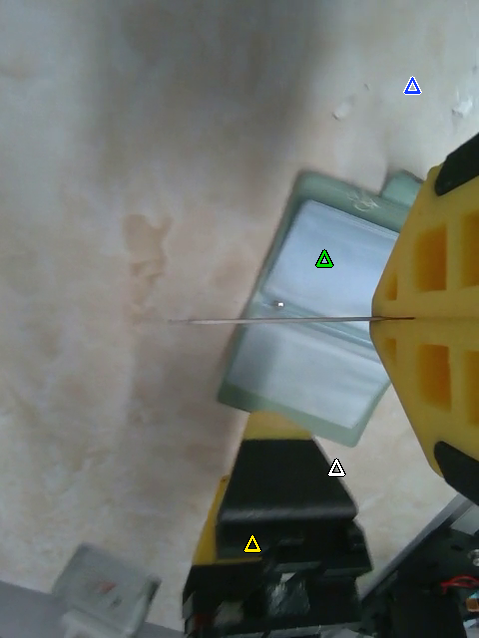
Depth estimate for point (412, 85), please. about 17.6cm
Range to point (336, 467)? about 31.2cm
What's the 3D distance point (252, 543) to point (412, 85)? about 21.0cm
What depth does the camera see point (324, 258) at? about 21.9cm
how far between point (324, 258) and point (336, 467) about 18.0cm
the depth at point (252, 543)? about 15.5cm
